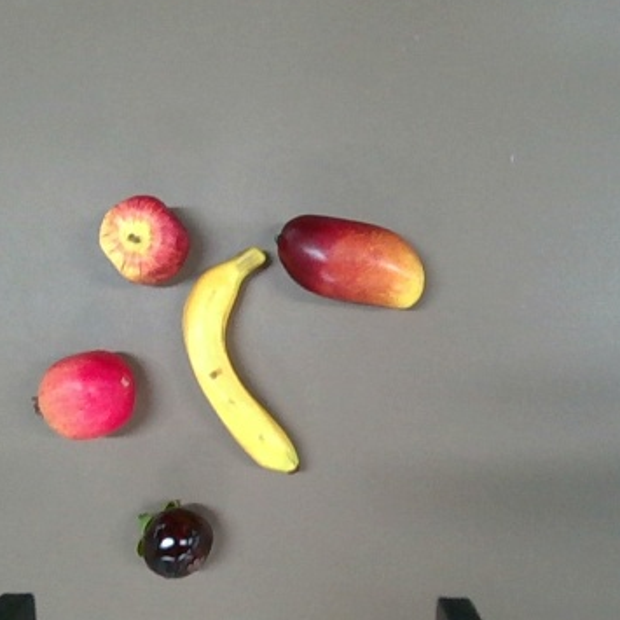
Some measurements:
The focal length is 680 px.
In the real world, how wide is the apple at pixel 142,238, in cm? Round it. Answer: 7 cm.
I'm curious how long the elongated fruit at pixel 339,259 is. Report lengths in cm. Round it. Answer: 12 cm.
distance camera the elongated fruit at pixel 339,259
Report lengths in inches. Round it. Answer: 21 in.
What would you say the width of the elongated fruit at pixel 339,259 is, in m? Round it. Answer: 0.06 m.
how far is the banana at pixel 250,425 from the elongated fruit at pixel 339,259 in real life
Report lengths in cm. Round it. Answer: 15 cm.
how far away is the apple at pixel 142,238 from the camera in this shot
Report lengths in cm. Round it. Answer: 53 cm.
